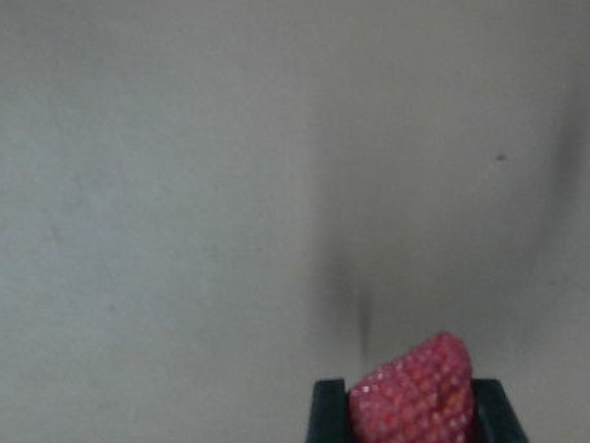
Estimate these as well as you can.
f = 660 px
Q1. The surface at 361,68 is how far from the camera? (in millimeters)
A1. The camera is 178mm from the surface at 361,68.

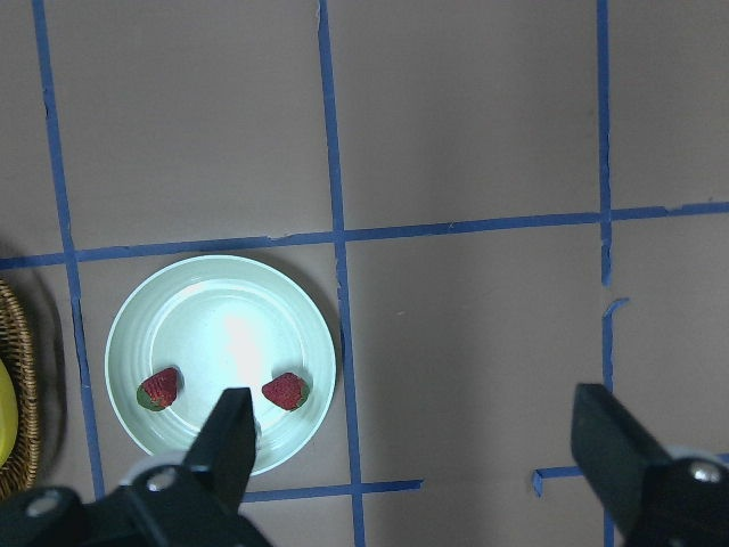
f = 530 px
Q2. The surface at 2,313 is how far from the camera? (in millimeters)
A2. The camera is 453mm from the surface at 2,313.

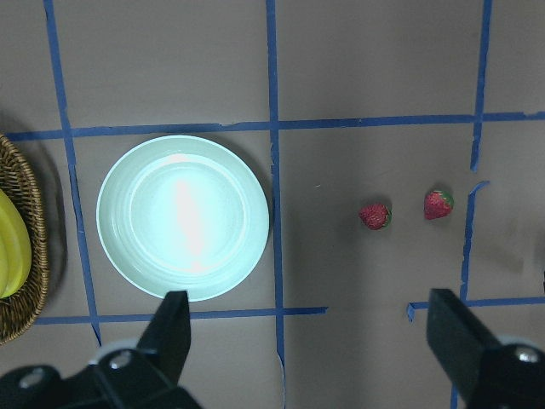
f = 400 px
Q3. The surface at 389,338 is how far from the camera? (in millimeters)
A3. The camera is 523mm from the surface at 389,338.

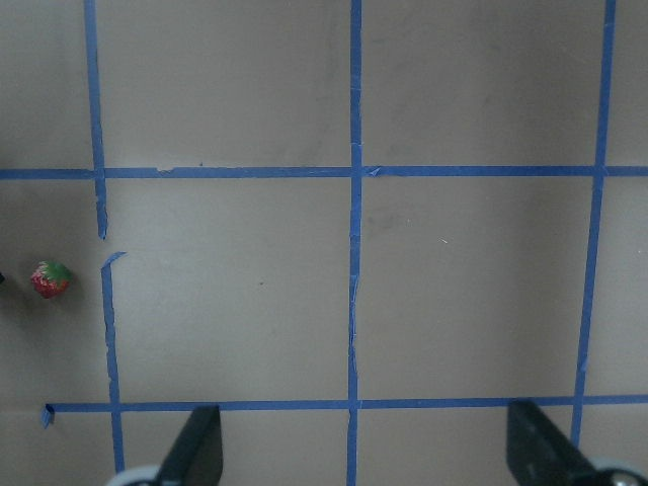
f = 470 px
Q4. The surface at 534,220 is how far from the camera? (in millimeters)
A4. The camera is 463mm from the surface at 534,220.

